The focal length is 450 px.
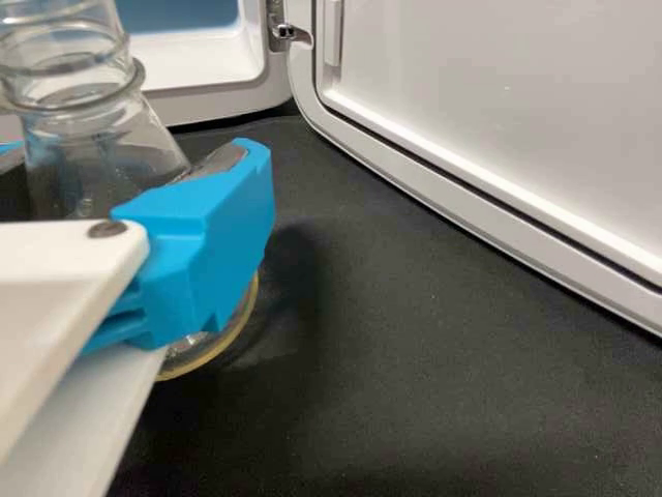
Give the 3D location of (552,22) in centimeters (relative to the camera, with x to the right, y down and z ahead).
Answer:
(7.9, -7.9, 15.8)

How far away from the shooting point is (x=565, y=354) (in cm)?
18.7

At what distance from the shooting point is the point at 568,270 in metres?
0.20

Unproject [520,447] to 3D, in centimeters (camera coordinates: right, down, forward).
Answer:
(6.9, 7.0, 16.1)

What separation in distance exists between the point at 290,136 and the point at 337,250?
0.11 m

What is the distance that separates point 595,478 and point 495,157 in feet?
0.42

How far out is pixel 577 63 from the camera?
0.519 feet

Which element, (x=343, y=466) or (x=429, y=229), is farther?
(x=429, y=229)

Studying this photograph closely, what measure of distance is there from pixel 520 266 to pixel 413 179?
6.9cm

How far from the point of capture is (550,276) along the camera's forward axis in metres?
0.21

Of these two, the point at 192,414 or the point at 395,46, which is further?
the point at 395,46

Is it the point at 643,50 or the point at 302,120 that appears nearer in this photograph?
the point at 643,50

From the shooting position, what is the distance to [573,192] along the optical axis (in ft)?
0.59

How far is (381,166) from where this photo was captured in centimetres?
25.5

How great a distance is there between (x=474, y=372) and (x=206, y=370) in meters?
0.11

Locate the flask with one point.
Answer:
(73, 115)

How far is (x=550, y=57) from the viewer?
0.538 ft

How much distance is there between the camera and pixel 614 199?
171 millimetres
